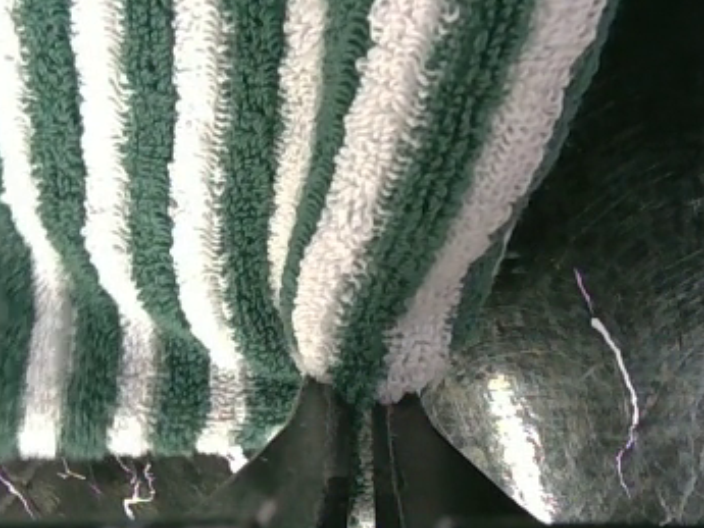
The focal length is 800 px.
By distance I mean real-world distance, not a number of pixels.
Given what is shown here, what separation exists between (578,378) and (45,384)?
103mm

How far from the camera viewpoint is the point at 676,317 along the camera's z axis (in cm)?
12.8

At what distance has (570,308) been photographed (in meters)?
0.135

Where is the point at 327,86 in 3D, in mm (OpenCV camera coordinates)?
(-3, -24, 110)

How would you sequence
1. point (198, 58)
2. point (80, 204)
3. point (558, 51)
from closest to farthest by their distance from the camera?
point (558, 51)
point (198, 58)
point (80, 204)

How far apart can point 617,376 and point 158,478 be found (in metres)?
0.127

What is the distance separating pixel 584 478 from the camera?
15.7 centimetres

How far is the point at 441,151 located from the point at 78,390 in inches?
3.70

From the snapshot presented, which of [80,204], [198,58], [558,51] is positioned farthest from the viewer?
[80,204]

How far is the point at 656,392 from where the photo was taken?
0.455 ft

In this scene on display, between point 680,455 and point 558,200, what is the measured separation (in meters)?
0.057

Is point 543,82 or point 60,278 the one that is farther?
point 60,278

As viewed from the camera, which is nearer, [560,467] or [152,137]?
[152,137]

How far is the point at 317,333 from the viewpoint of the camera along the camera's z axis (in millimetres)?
125

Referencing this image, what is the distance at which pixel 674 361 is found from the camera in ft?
0.438

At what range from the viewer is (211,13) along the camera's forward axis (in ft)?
0.377

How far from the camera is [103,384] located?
158mm

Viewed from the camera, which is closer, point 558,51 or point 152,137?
point 558,51

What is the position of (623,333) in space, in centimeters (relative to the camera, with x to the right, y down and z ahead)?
(4.6, 1.2, 13.4)

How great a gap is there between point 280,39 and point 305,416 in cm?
5.3

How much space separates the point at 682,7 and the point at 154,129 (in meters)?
0.079

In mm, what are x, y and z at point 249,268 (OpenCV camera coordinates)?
(-17, 1, 138)

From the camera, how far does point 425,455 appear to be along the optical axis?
0.321 feet
